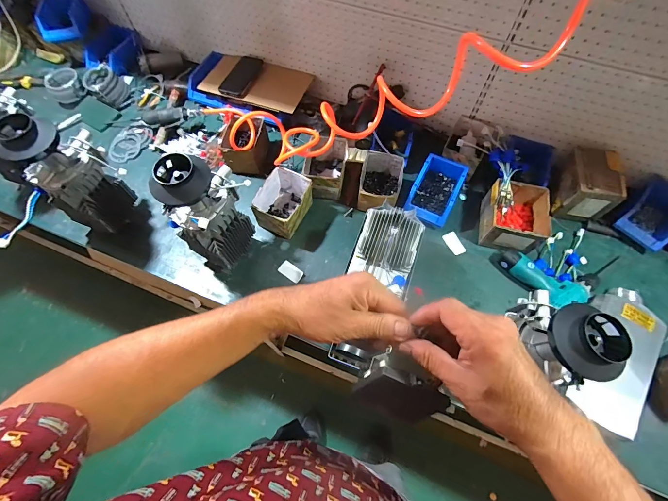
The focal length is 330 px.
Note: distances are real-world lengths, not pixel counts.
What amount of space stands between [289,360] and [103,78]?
1259 mm

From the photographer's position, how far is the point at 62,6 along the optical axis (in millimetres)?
1041

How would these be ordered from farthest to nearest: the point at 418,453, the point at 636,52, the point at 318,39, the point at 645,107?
1. the point at 418,453
2. the point at 318,39
3. the point at 645,107
4. the point at 636,52

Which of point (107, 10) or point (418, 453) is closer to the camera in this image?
point (107, 10)

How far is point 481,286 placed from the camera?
2.720 feet

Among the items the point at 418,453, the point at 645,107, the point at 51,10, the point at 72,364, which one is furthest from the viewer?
the point at 418,453

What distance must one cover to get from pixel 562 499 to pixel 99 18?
165.2 cm

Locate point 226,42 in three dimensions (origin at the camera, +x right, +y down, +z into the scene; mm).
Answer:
(-357, -689, 1080)

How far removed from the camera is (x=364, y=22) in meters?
0.837

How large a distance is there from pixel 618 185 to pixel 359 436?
117.1cm

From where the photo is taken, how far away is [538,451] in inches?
9.65

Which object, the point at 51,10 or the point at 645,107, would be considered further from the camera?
the point at 51,10

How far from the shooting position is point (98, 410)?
0.277 meters

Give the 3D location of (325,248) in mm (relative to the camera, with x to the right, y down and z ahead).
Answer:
(-22, -6, 890)

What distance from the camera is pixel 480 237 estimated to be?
872 mm

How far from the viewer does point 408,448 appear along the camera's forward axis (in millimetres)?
1382

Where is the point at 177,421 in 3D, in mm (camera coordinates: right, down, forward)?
(-605, 663, 1260)

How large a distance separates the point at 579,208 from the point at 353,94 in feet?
2.392

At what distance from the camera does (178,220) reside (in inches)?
26.57

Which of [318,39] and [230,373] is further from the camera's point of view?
[230,373]

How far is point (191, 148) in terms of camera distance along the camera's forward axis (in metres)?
1.010

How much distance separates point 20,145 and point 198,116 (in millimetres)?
512

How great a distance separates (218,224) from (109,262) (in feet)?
3.740
